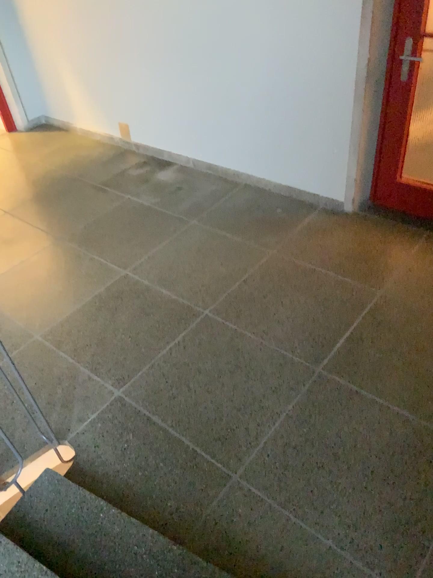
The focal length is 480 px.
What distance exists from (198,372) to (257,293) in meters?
0.64

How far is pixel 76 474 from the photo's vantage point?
2.06 meters

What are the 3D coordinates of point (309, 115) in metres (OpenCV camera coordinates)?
(0.61, -1.09, 3.12)

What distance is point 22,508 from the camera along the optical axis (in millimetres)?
1818

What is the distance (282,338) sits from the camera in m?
2.52

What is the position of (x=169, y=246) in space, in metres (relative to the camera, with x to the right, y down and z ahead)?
(-0.32, -0.25, 3.28)

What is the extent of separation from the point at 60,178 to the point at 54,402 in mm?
2458

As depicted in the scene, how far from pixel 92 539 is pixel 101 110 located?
12.6ft

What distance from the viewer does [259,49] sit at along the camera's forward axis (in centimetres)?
309

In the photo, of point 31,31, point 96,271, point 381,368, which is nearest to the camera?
point 381,368

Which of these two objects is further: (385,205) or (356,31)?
(385,205)

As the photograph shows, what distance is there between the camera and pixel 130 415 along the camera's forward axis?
226 cm

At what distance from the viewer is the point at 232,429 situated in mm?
2148

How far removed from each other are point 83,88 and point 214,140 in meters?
1.58

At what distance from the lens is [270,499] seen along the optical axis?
6.18ft

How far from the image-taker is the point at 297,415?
7.11 ft

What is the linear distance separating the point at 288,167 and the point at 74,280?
1.70 meters

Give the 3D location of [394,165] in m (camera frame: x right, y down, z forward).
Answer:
(1.15, -0.76, 3.10)

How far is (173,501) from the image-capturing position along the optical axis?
1915 millimetres

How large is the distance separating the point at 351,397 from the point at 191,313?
0.99 meters

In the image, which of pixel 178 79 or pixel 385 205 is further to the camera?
pixel 178 79

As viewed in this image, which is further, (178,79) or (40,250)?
(178,79)

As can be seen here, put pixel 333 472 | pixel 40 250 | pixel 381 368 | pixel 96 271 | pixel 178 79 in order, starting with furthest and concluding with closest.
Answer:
1. pixel 178 79
2. pixel 40 250
3. pixel 96 271
4. pixel 381 368
5. pixel 333 472
